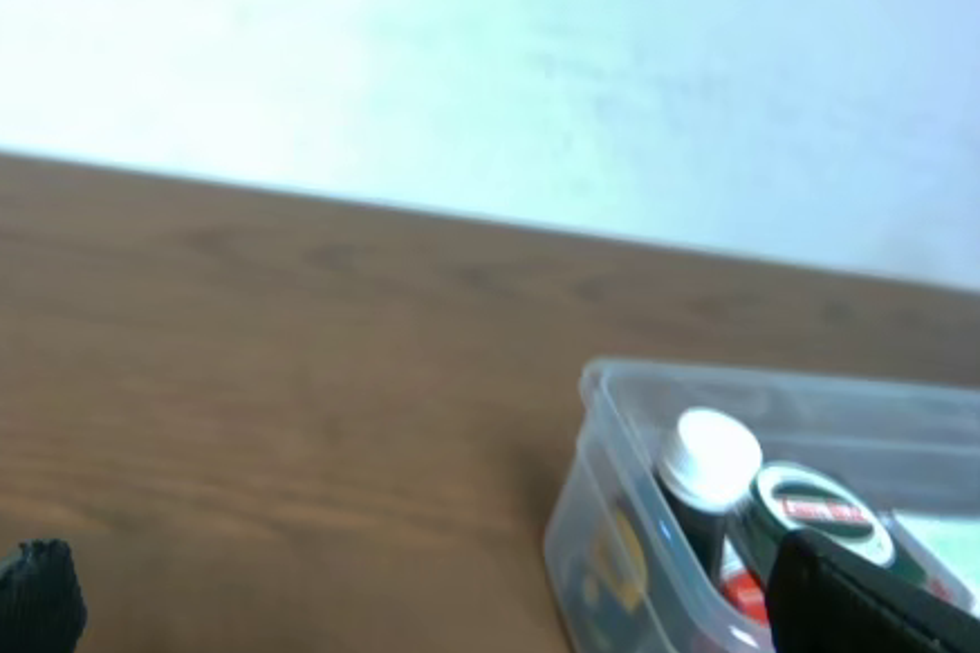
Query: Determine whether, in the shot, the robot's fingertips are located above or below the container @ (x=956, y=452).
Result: Below
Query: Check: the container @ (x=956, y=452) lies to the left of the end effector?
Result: No
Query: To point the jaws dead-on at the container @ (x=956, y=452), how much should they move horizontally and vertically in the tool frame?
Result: 278 mm to the right and 149 mm down
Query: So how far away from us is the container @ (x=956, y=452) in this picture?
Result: About 364 mm
